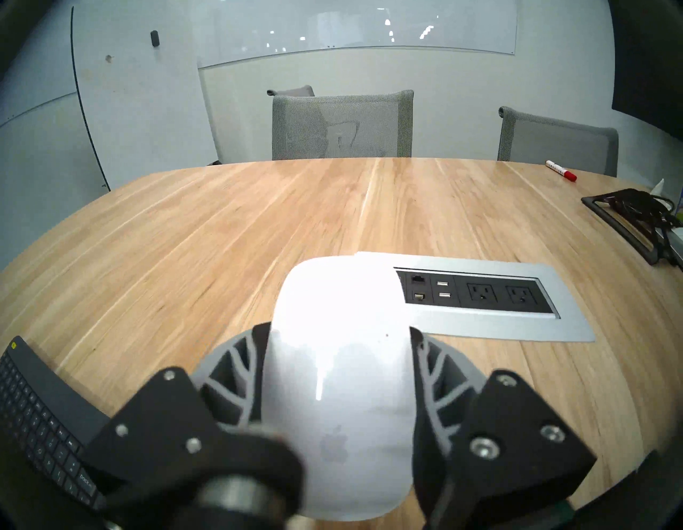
- Is the point at (414,209) located more distant from the camera compared to the point at (311,316)?
- Yep.
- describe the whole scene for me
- A gripper with ribbed grey fingers is holding a white Apple mouse over a light wood table. A power panel is set into the tabletop, with part of a black keyboard at the left and a black cable bundle at the right. Grey mesh chairs and whiteboards are in the background.
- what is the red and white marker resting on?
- It's on the wooden table, near the far edge in front of the right-hand chair.
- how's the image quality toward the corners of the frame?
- dark vignetting, wide-angle distortion
- Tell me how far into the scene the outlet panel near (491,318) sits, measured from the camera.
- The camera is separated from the outlet panel near (491,318) by 23.5 cm.
